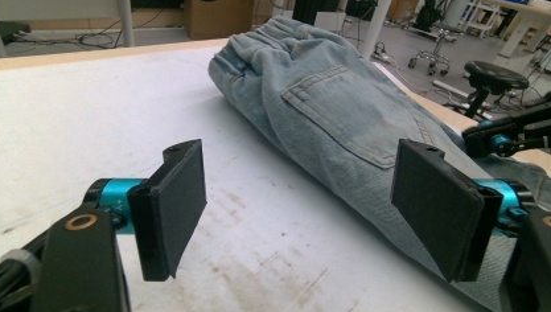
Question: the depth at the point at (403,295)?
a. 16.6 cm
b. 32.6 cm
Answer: a

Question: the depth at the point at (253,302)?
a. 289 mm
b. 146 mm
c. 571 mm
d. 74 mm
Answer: b

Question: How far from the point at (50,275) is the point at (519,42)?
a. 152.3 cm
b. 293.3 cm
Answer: b

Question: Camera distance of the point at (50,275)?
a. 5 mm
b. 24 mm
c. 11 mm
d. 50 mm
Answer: d

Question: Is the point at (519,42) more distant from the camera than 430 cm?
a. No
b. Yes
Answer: a

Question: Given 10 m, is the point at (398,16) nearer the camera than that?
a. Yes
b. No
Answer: a

